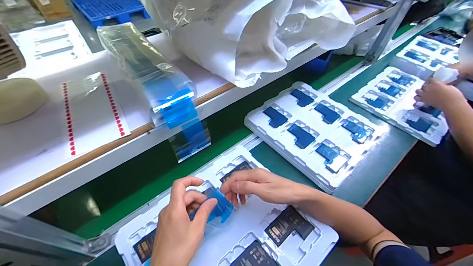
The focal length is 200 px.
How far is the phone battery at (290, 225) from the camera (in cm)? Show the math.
Opposite edges: (302, 216), (275, 244)
Physical span ≈ 7.6 cm
Span in pixels = √((302 - 275)² + (244 - 216)²) = 39 px
Distance from the camera = focal length · physical span / span in pixels = 200 · 7.6 / 39 = 39.0 cm
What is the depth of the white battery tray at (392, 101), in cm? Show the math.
Opposite edges: (367, 83), (448, 128)
Physical span ≈ 33.6 cm
Span in pixels = √((448 - 367)² + (128 - 83)²) = 93 px
Distance from the camera = focal length · physical span / span in pixels = 200 · 33.6 / 93 = 72.3 cm
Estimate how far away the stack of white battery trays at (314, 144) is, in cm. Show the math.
Opposite edges: (266, 101), (352, 172)
Physical span ≈ 34.8 cm
Span in pixels = √((352 - 266)² + (172 - 101)²) = 112 px
Distance from the camera = focal length · physical span / span in pixels = 200 · 34.8 / 112 = 62.1 cm
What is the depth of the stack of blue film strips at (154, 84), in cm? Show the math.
Opposite edges: (117, 24), (199, 151)
Physical span ≈ 29.0 cm
Span in pixels = √((199 - 117)² + (151 - 24)²) = 151 px
Distance from the camera = focal length · physical span / span in pixels = 200 · 29.0 / 151 = 38.4 cm
